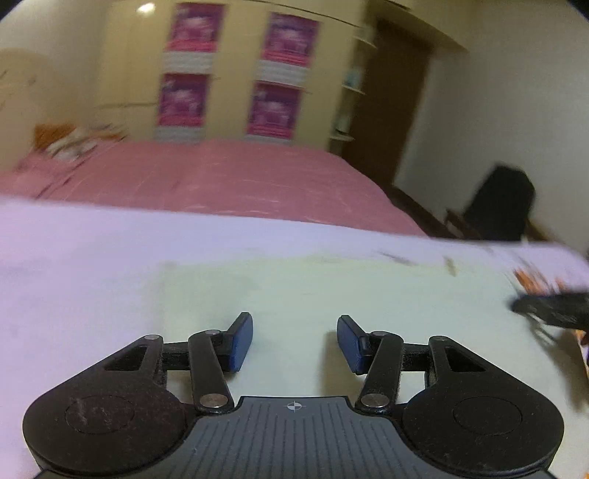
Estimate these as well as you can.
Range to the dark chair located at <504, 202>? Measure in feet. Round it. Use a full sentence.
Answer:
The camera's distance to the dark chair located at <504, 202> comes out to 6 feet.
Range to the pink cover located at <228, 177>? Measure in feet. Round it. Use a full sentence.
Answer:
The camera's distance to the pink cover located at <228, 177> comes out to 3 feet.
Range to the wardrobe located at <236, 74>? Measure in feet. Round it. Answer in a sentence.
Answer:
The camera's distance to the wardrobe located at <236, 74> comes out to 6 feet.
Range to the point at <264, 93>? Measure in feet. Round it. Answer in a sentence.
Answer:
The camera's distance to the point at <264, 93> comes out to 6 feet.
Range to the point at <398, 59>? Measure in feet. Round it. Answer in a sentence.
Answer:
The camera's distance to the point at <398, 59> comes out to 7 feet.
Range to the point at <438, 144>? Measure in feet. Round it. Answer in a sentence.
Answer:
The camera's distance to the point at <438, 144> comes out to 8 feet.
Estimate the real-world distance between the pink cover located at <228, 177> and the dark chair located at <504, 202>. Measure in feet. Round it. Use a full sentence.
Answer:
A string stretched from the pink cover located at <228, 177> to the dark chair located at <504, 202> would measure 7 feet.
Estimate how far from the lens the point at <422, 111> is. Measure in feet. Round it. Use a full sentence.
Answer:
The range from the camera to the point at <422, 111> is 9 feet.
